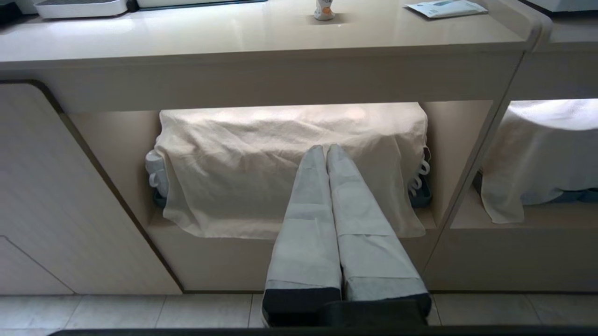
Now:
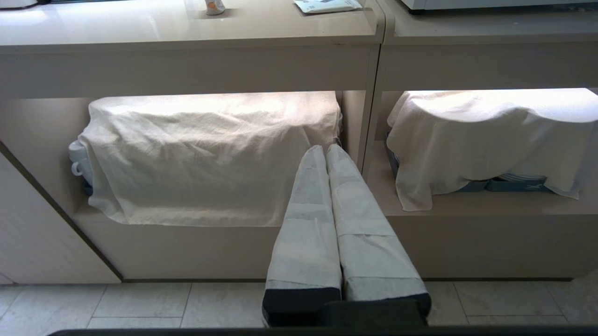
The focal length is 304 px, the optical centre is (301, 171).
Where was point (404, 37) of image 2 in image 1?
[561, 43]
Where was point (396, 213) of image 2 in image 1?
[486, 225]
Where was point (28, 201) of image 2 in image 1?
[108, 214]
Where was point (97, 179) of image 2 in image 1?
[172, 190]
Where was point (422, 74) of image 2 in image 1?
[562, 82]
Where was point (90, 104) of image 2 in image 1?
[162, 112]
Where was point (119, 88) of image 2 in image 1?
[230, 99]
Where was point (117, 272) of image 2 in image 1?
[180, 284]
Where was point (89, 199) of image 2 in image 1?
[164, 210]
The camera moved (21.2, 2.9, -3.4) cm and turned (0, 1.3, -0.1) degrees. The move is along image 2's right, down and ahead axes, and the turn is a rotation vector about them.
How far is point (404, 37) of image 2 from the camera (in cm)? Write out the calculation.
Same point in image 1: (561, 43)
Lens distortion: small
Corrected for the turn = (561, 43) rotated by (0, -1.3, 0.1) degrees = (549, 46)
Shift in x = 549 − 404 = 145 px
Pixels from centre = 549 − 301 = 248 px
Depth = (focal length × move right − pixels from centre × move ahead) / shift = (304 × 21.2 − 248 × (-3.4)) / 145 = (6444.8 − (-843.2)) / 145 = 7288 / 145 = 50.3 cm
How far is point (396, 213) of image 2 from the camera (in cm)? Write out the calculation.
Same point in image 1: (486, 225)
Lens distortion: small
Corrected for the turn = (486, 225) rotated by (0, -1.3, 0.1) degrees = (477, 225)
Shift in x = 477 − 396 = 81 px
Pixels from centre = 477 − 301 = 176 px
Depth = (focal length × move right − pixels from centre × move ahead) / shift = (304 × 21.2 − 176 × (-3.4)) / 81 = (6444.8 − (-598.4)) / 81 = 7043.2 / 81 = 87.0 cm
